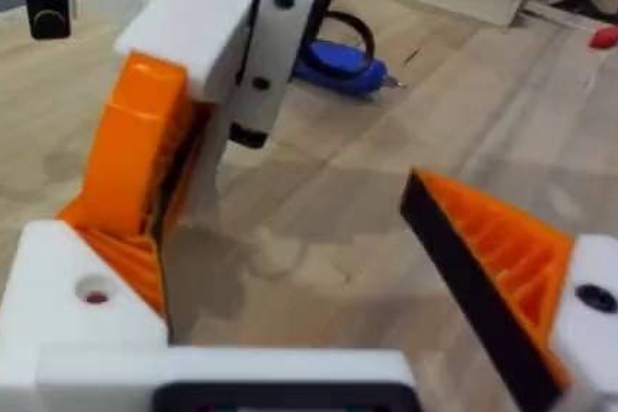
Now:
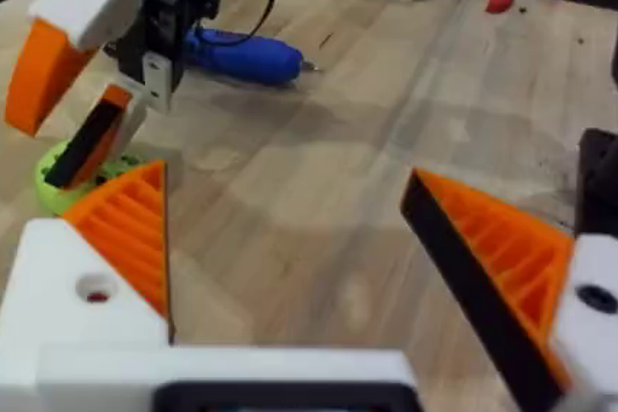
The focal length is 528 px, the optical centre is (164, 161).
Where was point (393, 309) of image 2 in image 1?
[456, 335]
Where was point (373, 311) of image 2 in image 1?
[434, 333]
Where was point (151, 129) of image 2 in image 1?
hidden
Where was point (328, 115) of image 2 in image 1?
[405, 133]
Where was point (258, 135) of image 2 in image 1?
[332, 143]
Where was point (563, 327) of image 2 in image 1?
on the gripper
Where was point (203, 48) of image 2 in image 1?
hidden
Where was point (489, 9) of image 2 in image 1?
[593, 44]
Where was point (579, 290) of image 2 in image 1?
on the gripper
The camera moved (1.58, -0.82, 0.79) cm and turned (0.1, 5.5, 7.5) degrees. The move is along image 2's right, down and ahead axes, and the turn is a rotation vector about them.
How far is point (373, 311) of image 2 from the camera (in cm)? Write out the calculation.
Match in image 1: (434, 333)
Lens distortion: small
With the camera's turn undone = (434, 333) rotated by (-0.1, -5.5, -7.5) degrees = (392, 294)
Shift in x = 392 - 373 = 19 px
Pixels from centre = 392 - 164 = 228 px
Depth = (focal length · move right - pixels from centre · move ahead) / shift = (528 · 1.58 - 228 · 0.79) / 19 = (834.24 - 180.12) / 19 = 654.12 / 19 = 34.4 cm
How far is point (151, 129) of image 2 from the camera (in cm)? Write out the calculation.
Match in image 1: hidden, so can't triangulate
Depth by eye ≈ 50.4 cm
